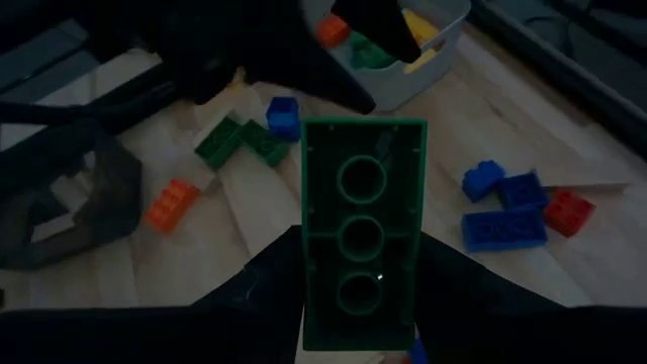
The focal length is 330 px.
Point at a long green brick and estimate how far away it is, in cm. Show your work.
Location: (362, 156)
Opposite edges: (303, 234), (419, 234)
Size in the image = 419 - 303 = 116 px
Real size ~ 3.2 cm
Depth = focal length * real size / size in the image = 330 * 3.2 / 116 = 9.1 cm
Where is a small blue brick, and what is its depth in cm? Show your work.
Location: (481, 177)
Opposite edges: (465, 192), (499, 166)
Size in the image = sqrt((499 - 465)**2 + (192 - 166)**2) = 43 px
Real size ~ 3.9 cm
Depth = focal length * real size / size in the image = 330 * 3.9 / 43 = 29.9 cm
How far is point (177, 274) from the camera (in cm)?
37.3
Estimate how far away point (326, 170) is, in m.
0.093
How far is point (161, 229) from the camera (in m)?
0.389
